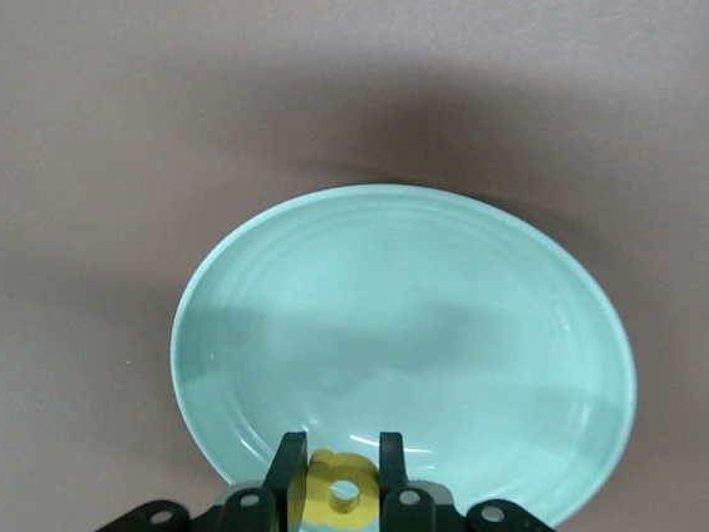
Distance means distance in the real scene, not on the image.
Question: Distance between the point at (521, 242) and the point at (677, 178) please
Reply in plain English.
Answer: The point at (521, 242) and the point at (677, 178) sit about 6.3 cm from each other.

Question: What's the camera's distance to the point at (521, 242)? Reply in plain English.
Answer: The estimated depth of the point at (521, 242) from the camera is 17.8 cm.

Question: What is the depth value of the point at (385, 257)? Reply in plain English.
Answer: The distance between the lens and the point at (385, 257) is 20.2 cm.

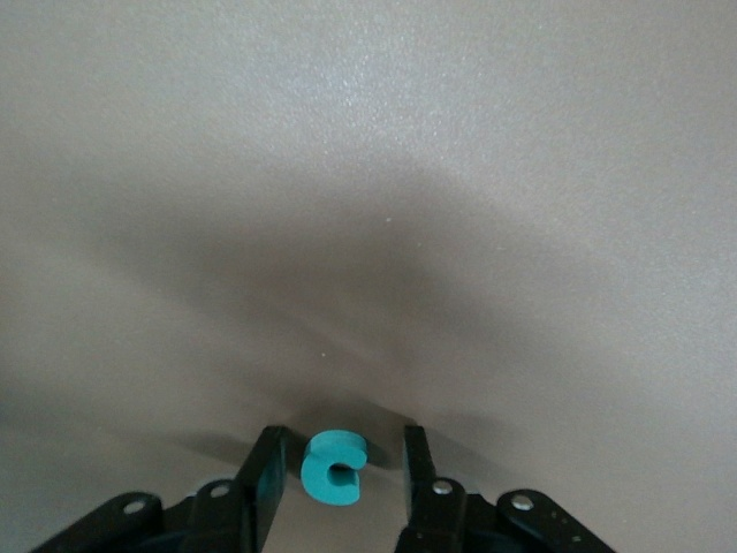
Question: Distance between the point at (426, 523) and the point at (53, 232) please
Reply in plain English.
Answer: The point at (426, 523) and the point at (53, 232) sit about 13.4 cm from each other.

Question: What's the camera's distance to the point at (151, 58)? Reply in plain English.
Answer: The estimated depth of the point at (151, 58) from the camera is 12.4 cm.

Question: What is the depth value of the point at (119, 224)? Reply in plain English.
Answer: The distance between the lens and the point at (119, 224) is 13.5 cm.

